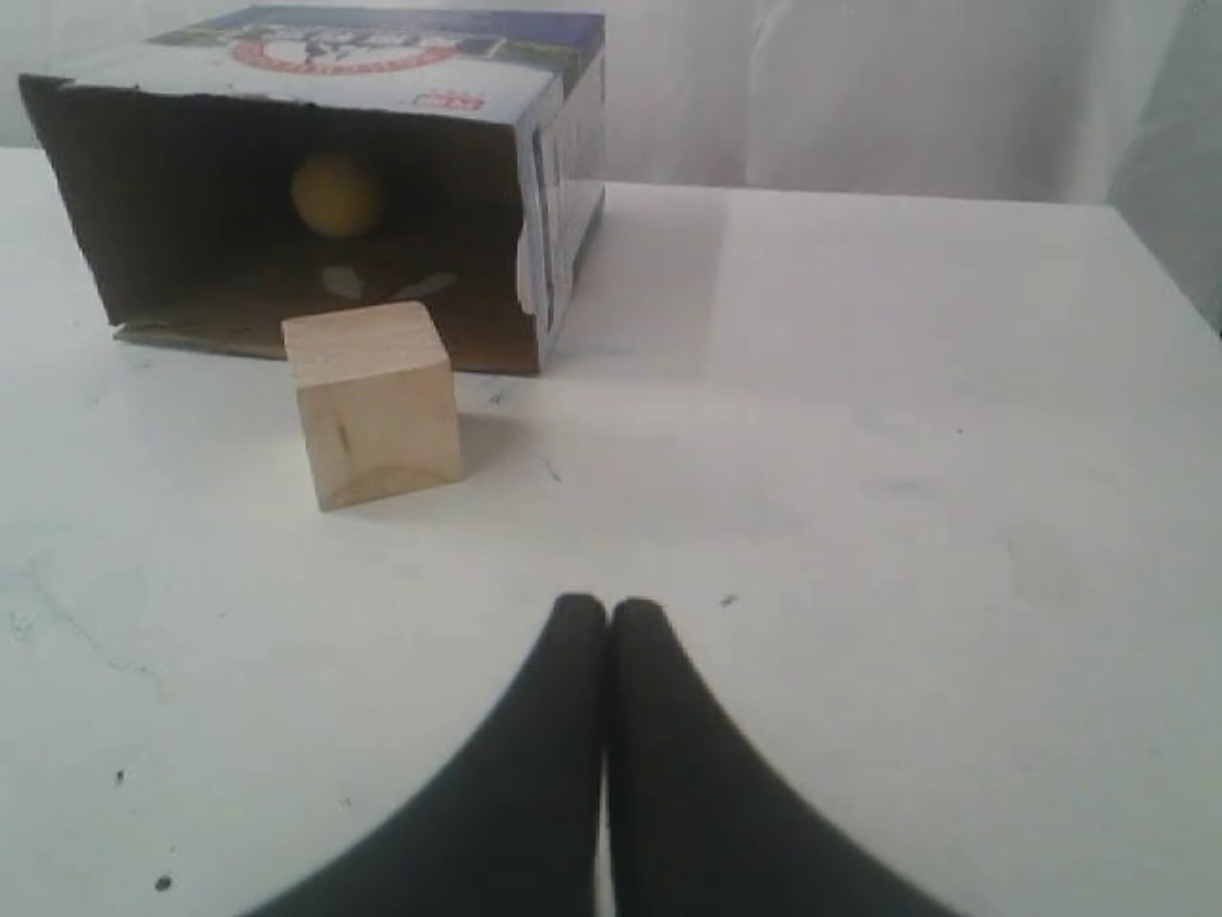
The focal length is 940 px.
Splitting the image down the middle and listing items per half, on which half's list, left or right, does the yellow tennis ball not appear?
Answer:
right
If a printed copy of the photo were rotated by 180 degrees twice, where would the yellow tennis ball be, left or right?
Answer:
left
